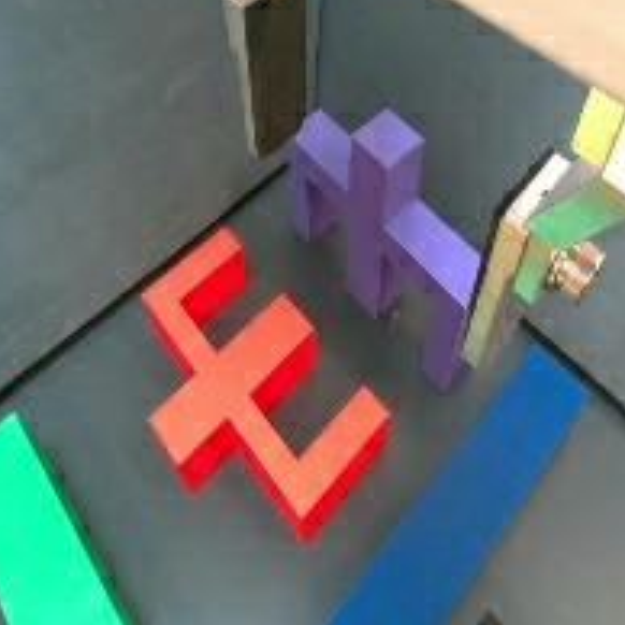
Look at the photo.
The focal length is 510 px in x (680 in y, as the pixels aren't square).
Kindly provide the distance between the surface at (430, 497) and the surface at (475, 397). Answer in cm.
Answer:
Just about 8.5 centimetres.
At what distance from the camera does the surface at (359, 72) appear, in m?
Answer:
The camera is 0.418 metres from the surface at (359, 72).
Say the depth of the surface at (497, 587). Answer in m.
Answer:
The depth is 0.264 metres.
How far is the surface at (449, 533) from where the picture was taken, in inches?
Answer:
9.6 inches from the camera.
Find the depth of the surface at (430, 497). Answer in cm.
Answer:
Approximately 25.2 centimetres.
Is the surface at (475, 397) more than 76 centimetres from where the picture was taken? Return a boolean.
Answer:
false
